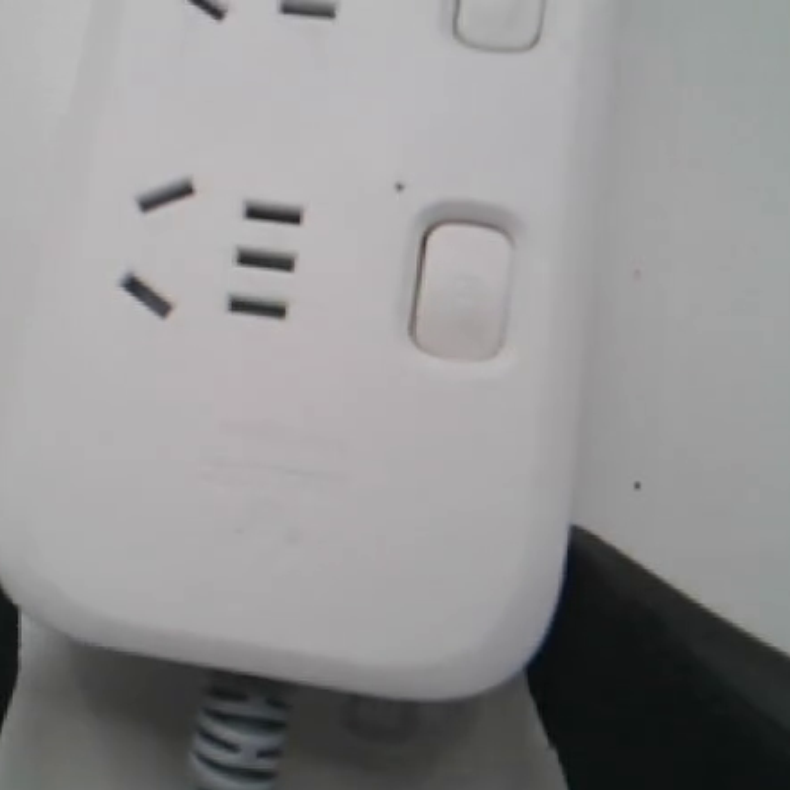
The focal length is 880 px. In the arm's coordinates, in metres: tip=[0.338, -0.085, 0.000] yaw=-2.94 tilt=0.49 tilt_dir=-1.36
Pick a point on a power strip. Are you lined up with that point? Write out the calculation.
Power strip: at (289, 447)
Where the gripper would land: (280, 626)
Offset right in the image ~ 0.002 m
Offset up in the image ~ 0.023 m
Image right, in the arm's axes = (cos(yaw), sin(yaw)) = (cos(-2.94), sin(-2.94)) = (-0.980, -0.200)
Image up, in the arm's axes = (-sin(yaw), cos(yaw)) = (0.200, -0.980)
Move = offset right * image right + offset up * image up = 0.002 * (-0.980, -0.200) + 0.023 * (0.200, -0.980) = (0.003, -0.023) m
Target = tip + move = (0.338, -0.085) + (0.003, -0.023) = (0.341, -0.108) m
Distance to move = sqrt(0.003**2 + (-0.023)**2) = 0.023 m
Lined up (within 0.02 m)? 0.023 >= 0.02, so no
